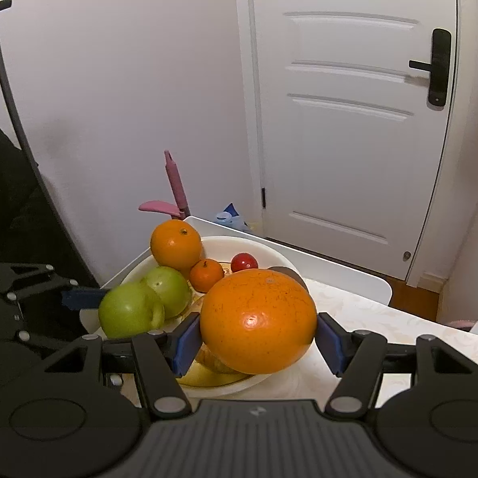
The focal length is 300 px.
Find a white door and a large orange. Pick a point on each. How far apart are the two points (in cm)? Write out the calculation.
White door: at (349, 133), depth ≈ 106.8 cm
Large orange: at (258, 319), depth ≈ 11.6 cm
Difference across the image ≈ 59.3 cm
Depth difference = 106.8 − 11.6 = 95.2 cm
Straight-line distance = √(difference across the image² + depth difference²) = √(59.3² + 95.2²) = 112.2 cm
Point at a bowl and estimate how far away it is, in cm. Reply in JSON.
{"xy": [234, 387], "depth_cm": 22.0}
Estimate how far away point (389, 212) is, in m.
1.17
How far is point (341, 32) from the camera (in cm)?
83.7
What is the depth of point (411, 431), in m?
0.04
